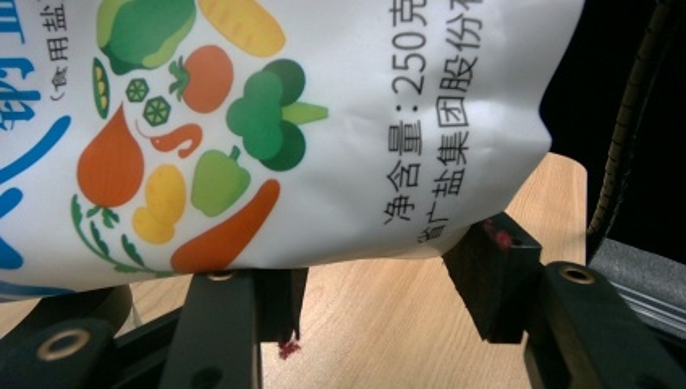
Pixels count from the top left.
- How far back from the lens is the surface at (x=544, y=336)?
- About 70 mm
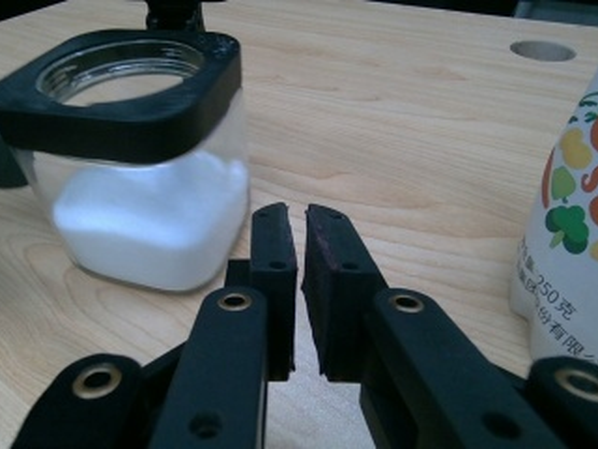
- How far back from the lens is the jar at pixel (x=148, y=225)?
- About 145 mm
